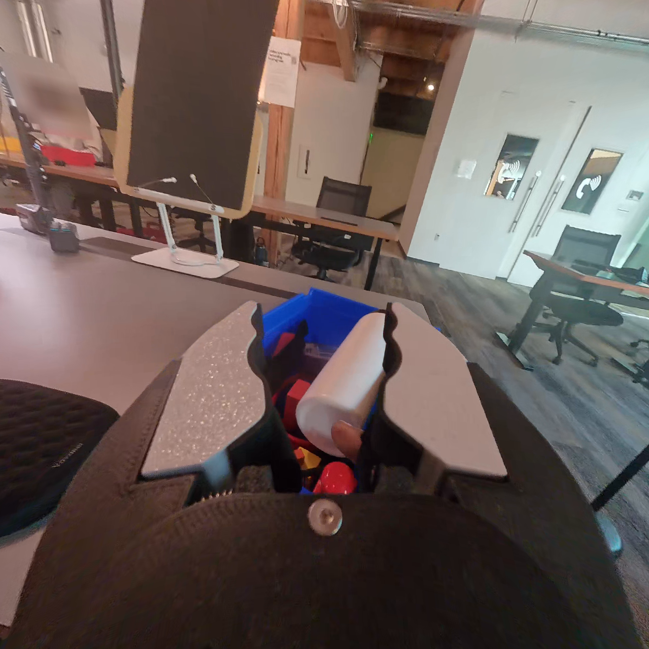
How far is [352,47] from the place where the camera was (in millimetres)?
4667

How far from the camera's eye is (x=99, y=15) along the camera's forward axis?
155.31 inches

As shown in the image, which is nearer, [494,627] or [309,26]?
[494,627]

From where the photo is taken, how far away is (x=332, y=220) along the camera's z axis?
1.882 meters

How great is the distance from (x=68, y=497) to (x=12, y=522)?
0.823ft

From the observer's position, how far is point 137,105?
63.3 cm

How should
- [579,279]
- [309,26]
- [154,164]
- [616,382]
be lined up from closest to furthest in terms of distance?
[154,164] < [579,279] < [616,382] < [309,26]

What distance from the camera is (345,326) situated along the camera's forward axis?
1.517ft

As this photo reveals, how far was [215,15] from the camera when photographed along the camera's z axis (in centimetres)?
58.6

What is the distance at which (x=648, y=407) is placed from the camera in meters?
1.947

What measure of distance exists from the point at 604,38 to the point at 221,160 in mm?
4985

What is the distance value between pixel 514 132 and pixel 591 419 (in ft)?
12.948

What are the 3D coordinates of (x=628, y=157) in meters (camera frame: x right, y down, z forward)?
(4.060, -2.234, 3.741)

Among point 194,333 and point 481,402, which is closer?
point 481,402

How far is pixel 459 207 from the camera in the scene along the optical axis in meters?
4.333

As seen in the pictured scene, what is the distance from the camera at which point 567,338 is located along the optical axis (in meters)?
2.433

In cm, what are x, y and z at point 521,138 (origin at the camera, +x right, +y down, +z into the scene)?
(269.8, -254.0, 383.7)

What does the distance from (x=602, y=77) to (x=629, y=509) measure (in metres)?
4.908

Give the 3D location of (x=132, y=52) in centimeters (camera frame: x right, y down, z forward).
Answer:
(-276.7, -394.5, 406.7)

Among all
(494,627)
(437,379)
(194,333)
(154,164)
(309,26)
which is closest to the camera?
(494,627)

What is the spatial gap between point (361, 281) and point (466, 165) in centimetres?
260.1

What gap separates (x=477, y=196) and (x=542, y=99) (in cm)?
127.0

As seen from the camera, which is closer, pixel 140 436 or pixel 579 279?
pixel 140 436
